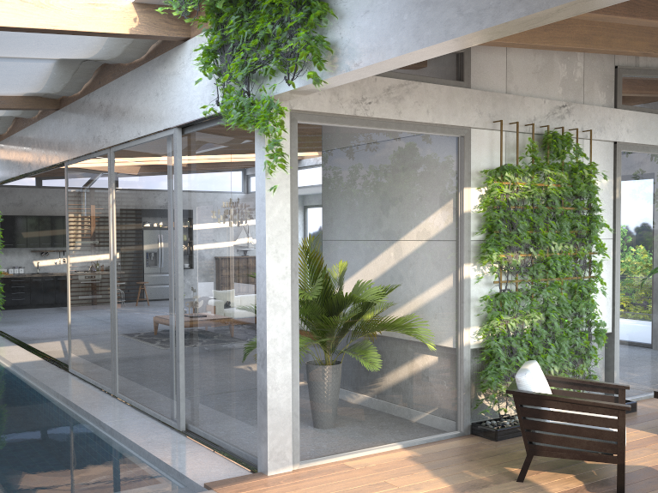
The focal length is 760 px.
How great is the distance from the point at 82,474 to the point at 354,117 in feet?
11.3

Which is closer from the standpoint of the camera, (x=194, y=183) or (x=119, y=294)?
(x=194, y=183)

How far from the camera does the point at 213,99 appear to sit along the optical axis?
6.09 meters

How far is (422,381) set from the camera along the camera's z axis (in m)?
6.34

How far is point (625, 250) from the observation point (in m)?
7.86

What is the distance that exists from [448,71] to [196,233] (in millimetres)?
2563

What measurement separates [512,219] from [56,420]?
480cm

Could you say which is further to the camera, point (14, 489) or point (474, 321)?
point (474, 321)

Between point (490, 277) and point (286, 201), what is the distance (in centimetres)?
221

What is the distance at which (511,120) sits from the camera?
682 cm

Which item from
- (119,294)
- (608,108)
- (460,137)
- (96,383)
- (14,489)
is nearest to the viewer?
(14,489)

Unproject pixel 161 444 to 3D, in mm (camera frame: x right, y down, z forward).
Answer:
(-1419, 1681, 6377)

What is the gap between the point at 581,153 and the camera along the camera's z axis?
7.02 meters

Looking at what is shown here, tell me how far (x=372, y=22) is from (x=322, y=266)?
2.02 meters

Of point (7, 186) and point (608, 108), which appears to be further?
point (7, 186)

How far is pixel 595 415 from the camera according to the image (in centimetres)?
557

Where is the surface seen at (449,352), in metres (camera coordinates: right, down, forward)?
(1.02, 0.91, 6.51)

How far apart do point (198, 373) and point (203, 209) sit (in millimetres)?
1443

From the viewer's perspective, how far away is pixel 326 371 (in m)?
5.80

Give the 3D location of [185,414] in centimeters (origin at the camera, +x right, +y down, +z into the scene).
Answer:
(-131, 154, 690)

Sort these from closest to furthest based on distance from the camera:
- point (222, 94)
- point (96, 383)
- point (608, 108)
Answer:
1. point (222, 94)
2. point (608, 108)
3. point (96, 383)

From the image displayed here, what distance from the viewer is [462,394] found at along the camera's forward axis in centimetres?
656

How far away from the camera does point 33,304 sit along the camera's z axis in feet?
60.7
